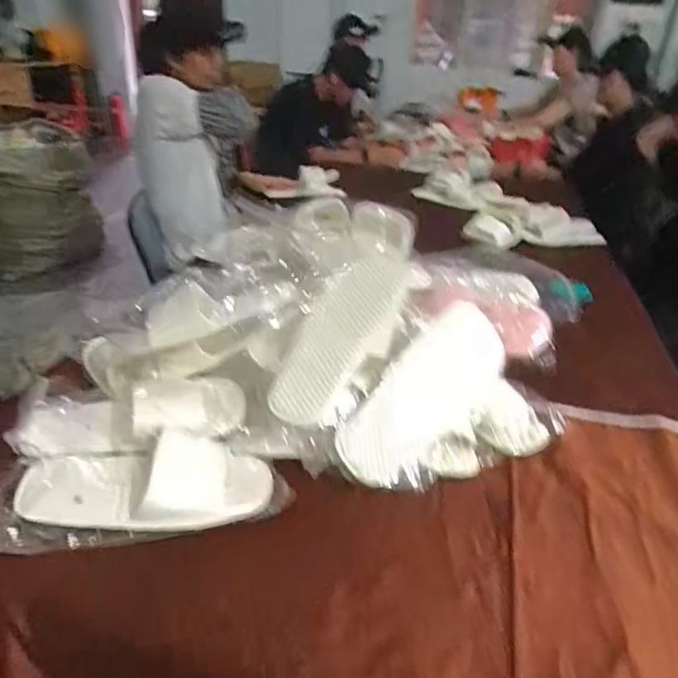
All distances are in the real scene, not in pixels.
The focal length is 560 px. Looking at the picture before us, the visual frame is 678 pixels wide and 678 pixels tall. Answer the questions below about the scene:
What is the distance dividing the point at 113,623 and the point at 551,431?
58.5 cm

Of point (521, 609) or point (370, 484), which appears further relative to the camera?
point (370, 484)

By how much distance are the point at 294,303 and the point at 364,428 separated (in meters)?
0.19

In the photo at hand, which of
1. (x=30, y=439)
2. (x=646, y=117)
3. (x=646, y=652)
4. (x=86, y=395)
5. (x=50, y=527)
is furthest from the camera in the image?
(x=646, y=117)

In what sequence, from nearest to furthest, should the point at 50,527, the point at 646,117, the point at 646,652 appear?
the point at 646,652
the point at 50,527
the point at 646,117

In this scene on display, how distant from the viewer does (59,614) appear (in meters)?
0.54

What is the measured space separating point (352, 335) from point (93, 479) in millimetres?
347

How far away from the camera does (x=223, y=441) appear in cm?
68.7

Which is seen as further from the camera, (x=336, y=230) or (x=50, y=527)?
(x=336, y=230)

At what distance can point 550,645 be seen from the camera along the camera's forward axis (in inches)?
20.51

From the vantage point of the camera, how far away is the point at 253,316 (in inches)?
28.41

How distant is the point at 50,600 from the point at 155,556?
101mm

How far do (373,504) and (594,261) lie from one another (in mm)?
1166

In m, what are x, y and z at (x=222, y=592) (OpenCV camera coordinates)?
(-0.117, 0.253, 0.557)

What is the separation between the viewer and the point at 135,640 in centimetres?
54.7

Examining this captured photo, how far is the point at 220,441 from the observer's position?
0.69 metres

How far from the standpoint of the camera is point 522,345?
2.868ft

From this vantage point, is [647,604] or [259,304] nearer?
[647,604]

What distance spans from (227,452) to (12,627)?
270mm

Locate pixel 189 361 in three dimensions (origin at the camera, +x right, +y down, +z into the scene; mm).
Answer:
(-193, 29, 721)

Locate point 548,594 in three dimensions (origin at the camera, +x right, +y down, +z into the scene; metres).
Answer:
(0.215, 0.263, 0.572)

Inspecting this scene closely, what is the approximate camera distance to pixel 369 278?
28.90 inches

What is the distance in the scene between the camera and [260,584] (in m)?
0.56
